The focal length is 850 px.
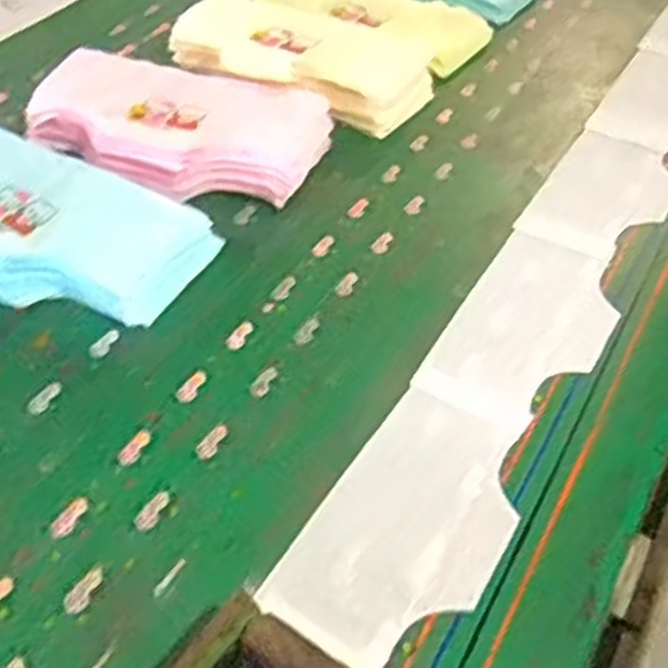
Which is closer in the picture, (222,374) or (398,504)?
(398,504)

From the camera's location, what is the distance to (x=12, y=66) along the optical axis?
3.923 feet

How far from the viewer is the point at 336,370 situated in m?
0.784

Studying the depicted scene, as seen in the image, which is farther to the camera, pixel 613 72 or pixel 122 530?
pixel 613 72

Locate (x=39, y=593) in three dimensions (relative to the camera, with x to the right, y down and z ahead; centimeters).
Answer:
(-21.2, 18.6, 63.2)

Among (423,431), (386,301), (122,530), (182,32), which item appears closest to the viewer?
(122,530)

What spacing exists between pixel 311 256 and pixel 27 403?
31.4cm

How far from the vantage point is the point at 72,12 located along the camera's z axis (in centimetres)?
128.4

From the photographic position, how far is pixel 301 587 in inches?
24.60

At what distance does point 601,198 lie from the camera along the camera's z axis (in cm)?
100.3

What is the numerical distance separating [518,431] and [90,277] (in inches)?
16.78

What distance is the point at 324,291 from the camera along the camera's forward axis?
0.858 m

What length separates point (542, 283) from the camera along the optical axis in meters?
0.880

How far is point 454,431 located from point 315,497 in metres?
0.132

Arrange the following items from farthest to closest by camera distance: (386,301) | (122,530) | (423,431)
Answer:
(386,301)
(423,431)
(122,530)

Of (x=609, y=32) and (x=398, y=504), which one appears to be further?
(x=609, y=32)

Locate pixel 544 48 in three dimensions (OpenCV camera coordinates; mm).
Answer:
(313, -425, 1245)

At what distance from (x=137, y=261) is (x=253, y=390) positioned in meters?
0.188

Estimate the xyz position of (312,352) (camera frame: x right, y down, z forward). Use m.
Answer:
(-0.020, 0.017, 0.799)

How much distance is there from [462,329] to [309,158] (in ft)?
0.960

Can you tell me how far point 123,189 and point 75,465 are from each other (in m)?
0.303

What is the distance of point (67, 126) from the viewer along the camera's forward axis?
0.973 meters

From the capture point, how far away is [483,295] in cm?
86.3
